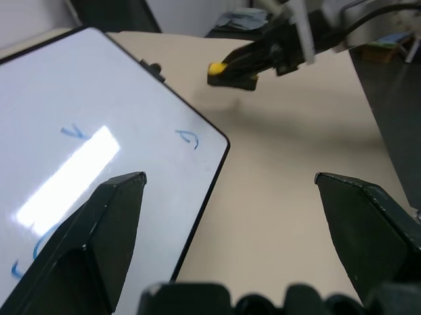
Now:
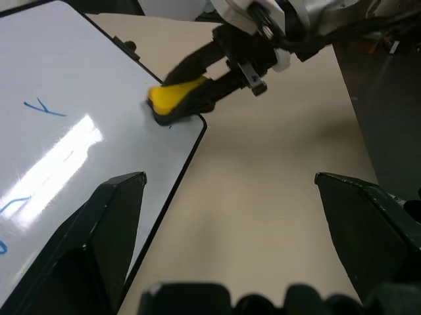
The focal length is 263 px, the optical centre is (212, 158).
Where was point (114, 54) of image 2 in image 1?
[141, 77]
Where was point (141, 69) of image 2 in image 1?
[166, 91]
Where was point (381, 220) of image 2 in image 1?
on the gripper
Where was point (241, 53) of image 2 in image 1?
moved
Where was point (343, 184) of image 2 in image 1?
on the gripper
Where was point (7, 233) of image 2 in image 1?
hidden
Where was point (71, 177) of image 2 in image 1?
hidden
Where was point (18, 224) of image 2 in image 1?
hidden
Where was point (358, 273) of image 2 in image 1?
on the gripper
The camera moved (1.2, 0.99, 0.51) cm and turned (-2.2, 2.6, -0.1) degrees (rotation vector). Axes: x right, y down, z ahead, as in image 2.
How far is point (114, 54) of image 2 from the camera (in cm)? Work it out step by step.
Match in image 1: (141, 77)
Lens distortion: small
Corrected for the turn = (141, 77) rotated by (2.2, -2.6, 0.1) degrees = (127, 64)
Disparity in x = 127 - 114 = 13 px
Pixels from centre = 127 - 212 = -85 px
Depth = (focal length * move right - pixels from centre * move ahead) / disparity = (263 * 1.2 - (-85) * 0.51) / 13 = (315.6 - (-43.35)) / 13 = 358.95 / 13 = 27.6 cm
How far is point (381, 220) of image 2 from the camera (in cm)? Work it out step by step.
Match in image 1: it moves with the camera, so can't triangulate
Depth ~ 6.5 cm
